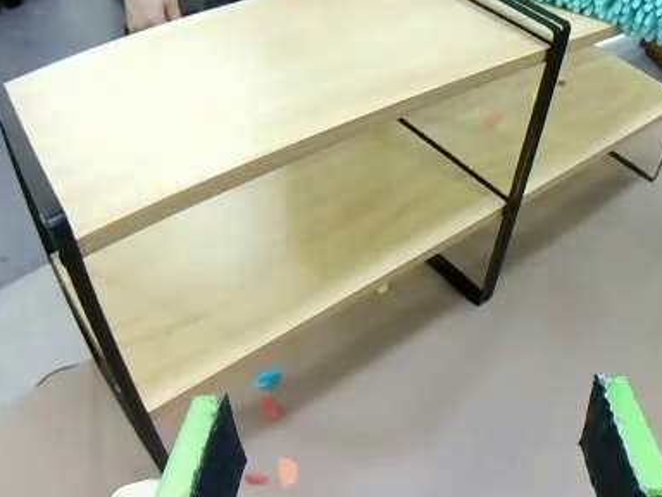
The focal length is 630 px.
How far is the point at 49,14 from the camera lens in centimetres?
314.5

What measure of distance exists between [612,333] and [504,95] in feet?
1.069

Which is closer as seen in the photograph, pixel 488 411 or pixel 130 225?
pixel 130 225

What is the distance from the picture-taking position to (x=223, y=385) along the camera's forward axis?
0.642m

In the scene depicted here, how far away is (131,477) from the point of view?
568 mm

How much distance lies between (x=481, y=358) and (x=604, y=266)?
0.776ft

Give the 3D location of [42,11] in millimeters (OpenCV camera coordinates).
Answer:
(-1707, -1347, 3193)

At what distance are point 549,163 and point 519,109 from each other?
10.2 centimetres

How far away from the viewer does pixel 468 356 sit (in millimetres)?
673

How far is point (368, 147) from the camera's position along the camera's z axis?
66.3cm

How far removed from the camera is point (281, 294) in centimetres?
52.2

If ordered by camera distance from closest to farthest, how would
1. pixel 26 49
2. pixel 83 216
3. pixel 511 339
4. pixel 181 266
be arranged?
pixel 83 216 → pixel 181 266 → pixel 511 339 → pixel 26 49

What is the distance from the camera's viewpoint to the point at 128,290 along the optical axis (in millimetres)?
521

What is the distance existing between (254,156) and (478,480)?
1.299 ft

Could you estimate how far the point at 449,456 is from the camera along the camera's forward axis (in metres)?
0.589

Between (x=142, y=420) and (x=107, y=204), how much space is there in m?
0.183

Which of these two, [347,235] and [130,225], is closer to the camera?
[130,225]

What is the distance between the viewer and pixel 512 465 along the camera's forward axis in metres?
0.581

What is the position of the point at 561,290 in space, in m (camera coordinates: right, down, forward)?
(0.285, 0.053, 0.739)

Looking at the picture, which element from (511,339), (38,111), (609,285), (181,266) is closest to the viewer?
(38,111)

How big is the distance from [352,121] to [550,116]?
0.426m

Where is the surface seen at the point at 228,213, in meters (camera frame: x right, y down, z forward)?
(-0.098, -0.033, 0.587)

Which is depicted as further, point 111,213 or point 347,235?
point 347,235
